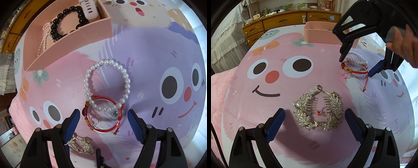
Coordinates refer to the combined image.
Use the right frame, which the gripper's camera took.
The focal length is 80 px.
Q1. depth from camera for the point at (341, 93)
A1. Depth: 13.9 centimeters.

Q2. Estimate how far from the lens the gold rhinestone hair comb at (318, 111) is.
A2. 12.2 centimeters.

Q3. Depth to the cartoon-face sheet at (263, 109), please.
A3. Around 11.7 centimeters.

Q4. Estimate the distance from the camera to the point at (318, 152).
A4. It's roughly 8.9 centimeters from the lens.

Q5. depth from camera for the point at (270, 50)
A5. I'd estimate 20.4 centimeters.

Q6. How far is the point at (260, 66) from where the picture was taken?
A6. 16.9 centimeters.

